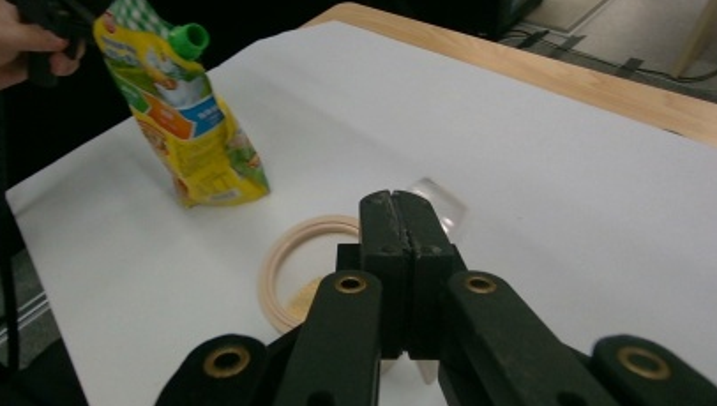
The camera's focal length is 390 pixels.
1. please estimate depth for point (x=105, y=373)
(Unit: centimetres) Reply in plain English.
About 30.7 centimetres from the camera.
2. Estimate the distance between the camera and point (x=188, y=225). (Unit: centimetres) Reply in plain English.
38.9 centimetres, roughly.
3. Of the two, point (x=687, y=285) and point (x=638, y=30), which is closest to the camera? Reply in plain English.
Point (x=687, y=285) is closest.
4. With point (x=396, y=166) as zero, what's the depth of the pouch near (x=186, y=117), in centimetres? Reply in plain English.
Estimated -8.6 centimetres.
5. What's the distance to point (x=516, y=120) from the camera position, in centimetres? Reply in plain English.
39.3 centimetres or so.
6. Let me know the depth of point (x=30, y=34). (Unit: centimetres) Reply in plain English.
Approximately 32.2 centimetres.
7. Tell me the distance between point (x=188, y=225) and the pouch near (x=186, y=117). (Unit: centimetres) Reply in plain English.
13.3 centimetres
